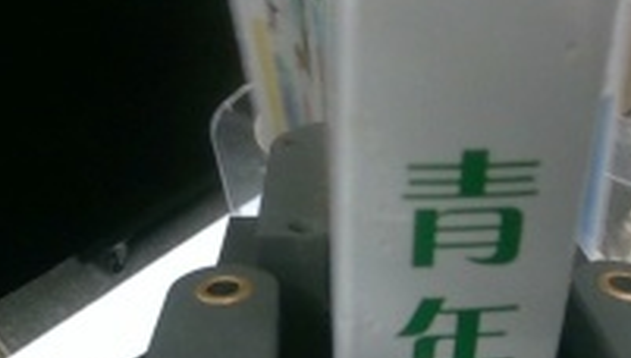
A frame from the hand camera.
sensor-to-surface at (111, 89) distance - 122.6 cm.
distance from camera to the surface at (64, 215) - 123.4 cm.
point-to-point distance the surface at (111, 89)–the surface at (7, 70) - 18.6 cm.
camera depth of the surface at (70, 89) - 117.4 cm.
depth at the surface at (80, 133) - 121.2 cm.
